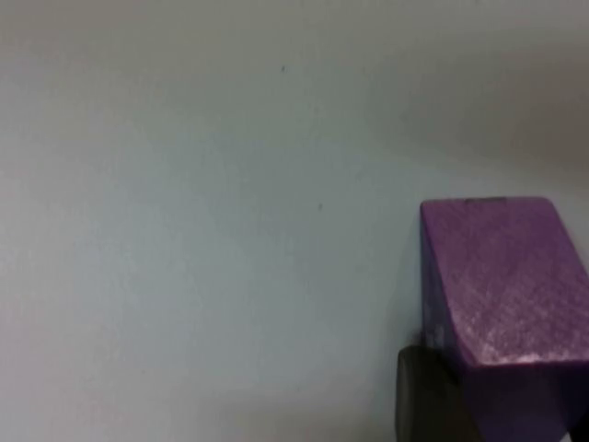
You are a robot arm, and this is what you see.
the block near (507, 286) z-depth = 10.5 cm
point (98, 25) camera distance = 12.0 cm
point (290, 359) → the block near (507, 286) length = 5.0 cm
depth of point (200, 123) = 12.2 cm
